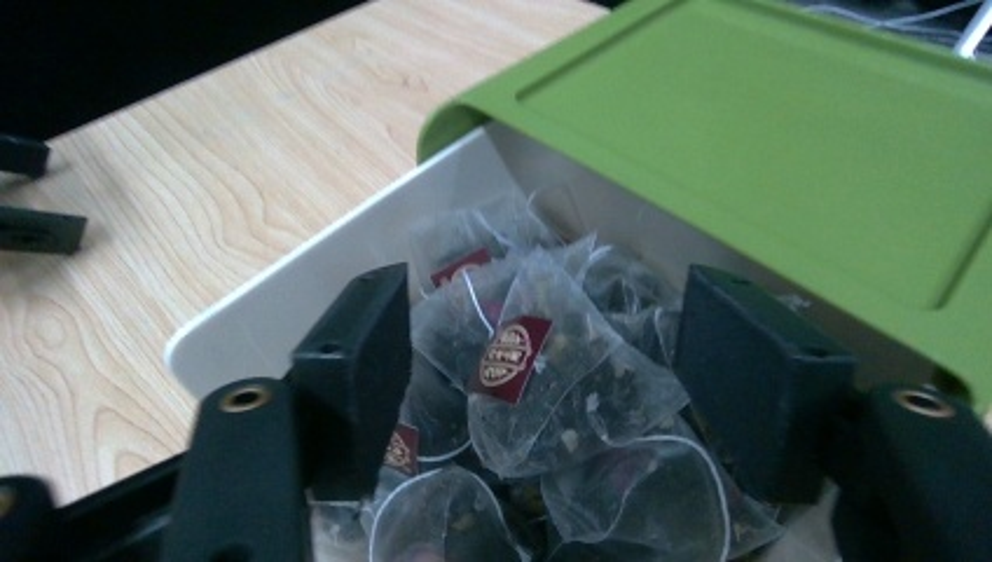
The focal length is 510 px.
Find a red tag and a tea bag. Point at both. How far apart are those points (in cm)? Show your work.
Red tag: at (501, 380), depth ≈ 11.6 cm
Tea bag: at (569, 396), depth ≈ 11.6 cm
Offset in the image plane ≈ 1.6 cm
Depth offset = 11.6 - 11.6 = 0.0 cm
Straight-line distance = sqrt(offset in the image plane^2 + depth offset^2) = sqrt(1.6^2 + 0.0^2) = 1.6 cm
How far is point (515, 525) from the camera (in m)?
0.12
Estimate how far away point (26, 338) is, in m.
0.26
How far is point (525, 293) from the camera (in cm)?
13.2
